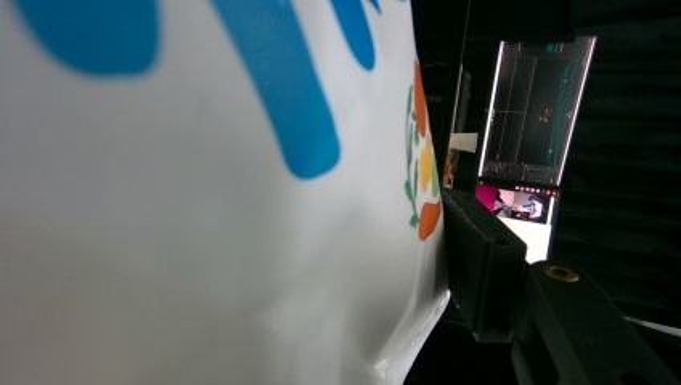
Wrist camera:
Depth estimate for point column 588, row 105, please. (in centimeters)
About 185 cm.

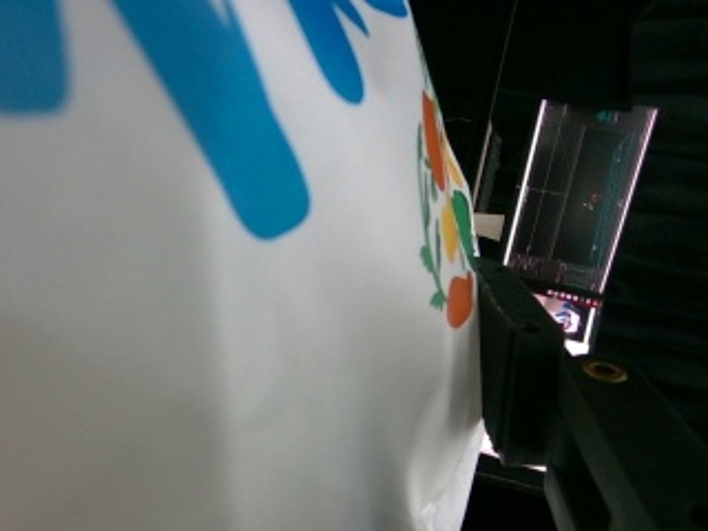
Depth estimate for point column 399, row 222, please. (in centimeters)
About 8 cm.

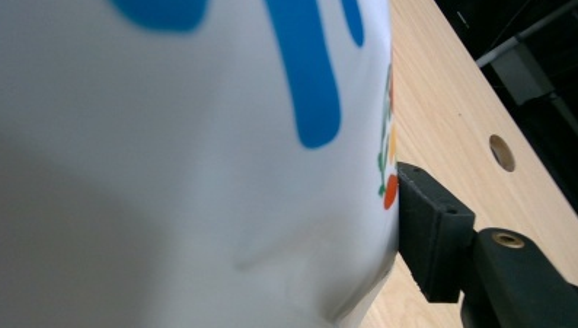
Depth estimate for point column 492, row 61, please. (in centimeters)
About 143 cm.

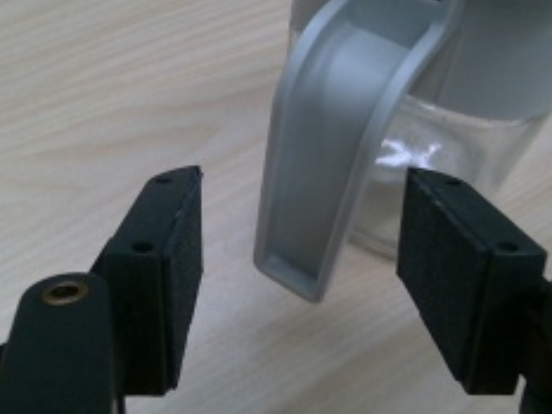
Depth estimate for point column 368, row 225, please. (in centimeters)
About 17 cm.

